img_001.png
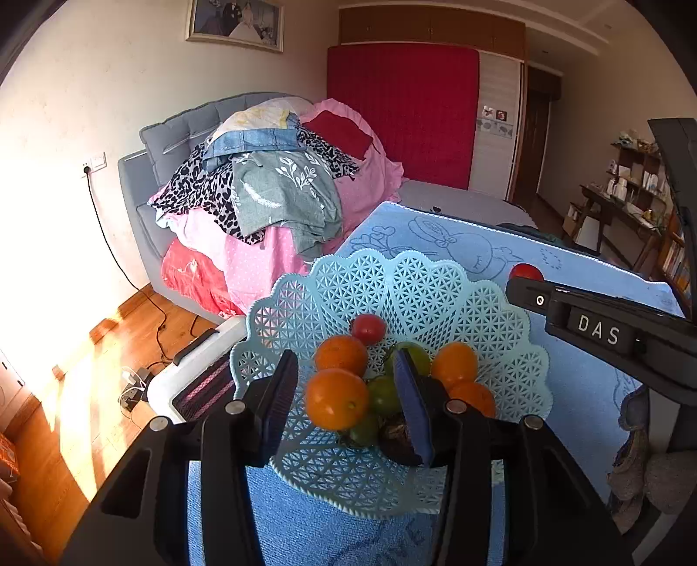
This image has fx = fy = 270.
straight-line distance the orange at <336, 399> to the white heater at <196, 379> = 46 centimeters
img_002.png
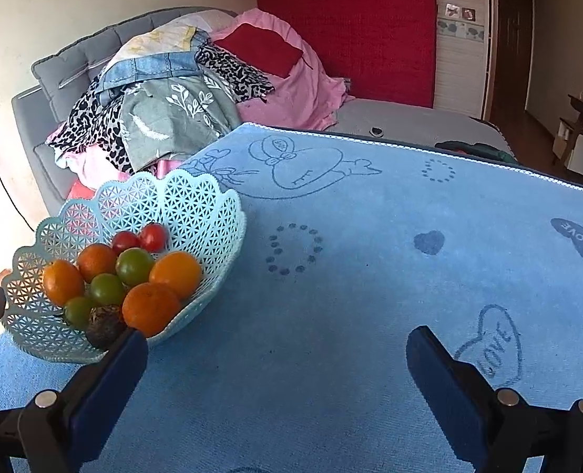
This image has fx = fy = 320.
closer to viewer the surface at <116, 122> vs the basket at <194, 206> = the basket at <194, 206>
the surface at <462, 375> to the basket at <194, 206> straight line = 27 centimeters
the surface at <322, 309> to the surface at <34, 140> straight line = 163 centimeters
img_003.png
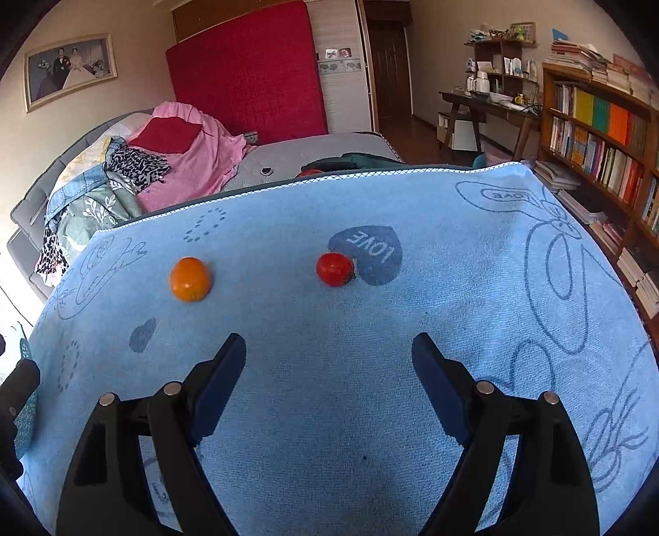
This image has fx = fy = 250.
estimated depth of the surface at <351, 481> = 10 centimeters
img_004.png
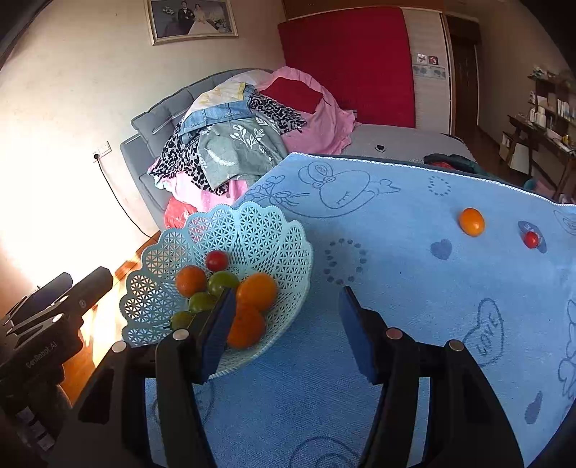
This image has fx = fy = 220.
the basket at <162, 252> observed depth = 26 centimeters
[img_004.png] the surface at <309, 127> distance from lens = 118 centimeters
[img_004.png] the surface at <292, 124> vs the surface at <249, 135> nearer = the surface at <249, 135>
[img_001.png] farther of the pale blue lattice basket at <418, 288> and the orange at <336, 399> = the pale blue lattice basket
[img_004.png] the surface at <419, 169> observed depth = 38 centimeters
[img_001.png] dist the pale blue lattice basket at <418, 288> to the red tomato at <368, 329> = 7 centimeters
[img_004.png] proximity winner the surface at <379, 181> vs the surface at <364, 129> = the surface at <379, 181>
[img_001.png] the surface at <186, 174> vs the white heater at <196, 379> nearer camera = the white heater at <196, 379>
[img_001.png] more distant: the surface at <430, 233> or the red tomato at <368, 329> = the surface at <430, 233>
